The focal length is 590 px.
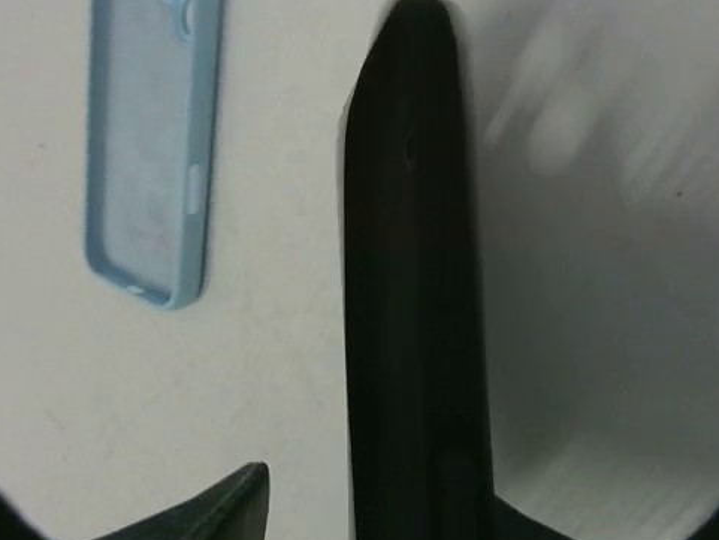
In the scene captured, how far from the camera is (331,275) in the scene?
0.194 metres

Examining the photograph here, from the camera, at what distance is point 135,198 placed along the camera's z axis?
0.814 ft

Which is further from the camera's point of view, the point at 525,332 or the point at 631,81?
the point at 525,332

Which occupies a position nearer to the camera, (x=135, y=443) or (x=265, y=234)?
(x=265, y=234)

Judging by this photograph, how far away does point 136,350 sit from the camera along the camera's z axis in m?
0.287

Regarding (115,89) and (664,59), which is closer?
(664,59)

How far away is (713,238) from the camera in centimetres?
12.4

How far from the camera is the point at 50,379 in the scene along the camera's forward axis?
36.4cm

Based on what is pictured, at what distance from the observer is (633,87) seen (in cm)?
12.4

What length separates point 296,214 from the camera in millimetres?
196

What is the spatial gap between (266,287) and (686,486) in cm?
14.1

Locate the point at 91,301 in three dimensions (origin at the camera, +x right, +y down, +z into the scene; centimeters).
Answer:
(-13.7, 1.6, 30.0)

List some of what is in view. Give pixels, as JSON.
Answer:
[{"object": "black phone", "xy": [407, 265]}]

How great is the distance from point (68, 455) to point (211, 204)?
0.836 ft

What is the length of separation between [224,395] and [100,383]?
109 mm

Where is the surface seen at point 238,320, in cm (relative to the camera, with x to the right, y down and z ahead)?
(-4.7, 2.0, 23.1)

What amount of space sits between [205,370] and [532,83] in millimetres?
182

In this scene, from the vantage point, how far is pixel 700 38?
114 millimetres
